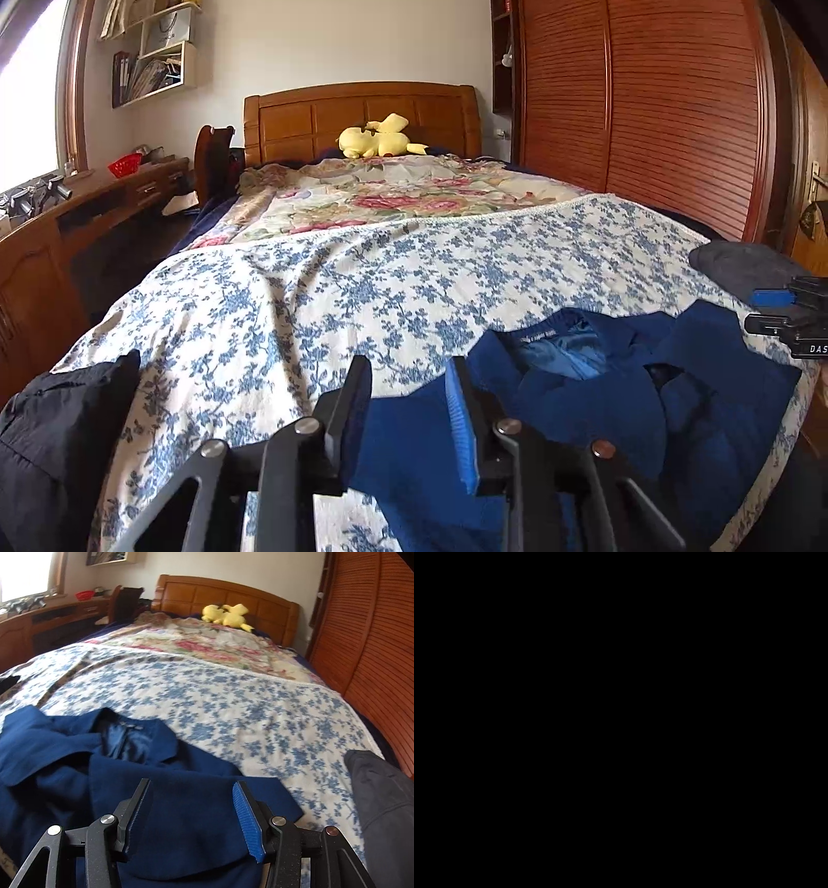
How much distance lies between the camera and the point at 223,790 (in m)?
0.214

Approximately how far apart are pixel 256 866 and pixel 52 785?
0.255m

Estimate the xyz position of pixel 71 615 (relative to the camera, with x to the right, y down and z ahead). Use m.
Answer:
(-1.113, -0.925, 1.120)

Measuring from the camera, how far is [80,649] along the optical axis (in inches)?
27.88

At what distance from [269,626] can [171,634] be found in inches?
40.53

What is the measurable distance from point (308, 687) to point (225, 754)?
0.561m

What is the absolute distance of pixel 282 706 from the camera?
55.9 centimetres

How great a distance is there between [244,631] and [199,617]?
1.411ft

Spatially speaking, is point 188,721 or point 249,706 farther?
point 249,706

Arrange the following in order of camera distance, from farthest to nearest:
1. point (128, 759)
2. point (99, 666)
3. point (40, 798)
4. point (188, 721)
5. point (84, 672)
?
point (99, 666) → point (84, 672) → point (188, 721) → point (128, 759) → point (40, 798)

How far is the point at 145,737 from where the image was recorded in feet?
1.080

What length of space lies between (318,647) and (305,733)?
4.117 feet

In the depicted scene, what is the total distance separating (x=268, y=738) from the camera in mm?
419

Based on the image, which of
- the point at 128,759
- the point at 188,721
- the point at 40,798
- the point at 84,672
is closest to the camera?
the point at 40,798

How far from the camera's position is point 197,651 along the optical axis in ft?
3.058

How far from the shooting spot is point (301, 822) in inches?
9.55

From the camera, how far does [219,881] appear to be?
0.149 metres

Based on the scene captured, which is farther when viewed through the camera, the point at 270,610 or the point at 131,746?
the point at 270,610

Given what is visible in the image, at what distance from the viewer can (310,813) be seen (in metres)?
0.261

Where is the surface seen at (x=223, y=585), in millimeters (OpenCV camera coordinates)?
(184, -1342, 1541)

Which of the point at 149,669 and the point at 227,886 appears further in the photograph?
the point at 149,669

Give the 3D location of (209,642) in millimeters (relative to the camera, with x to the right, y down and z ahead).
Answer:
(21, -512, 1184)

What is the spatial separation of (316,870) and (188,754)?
27.1 cm
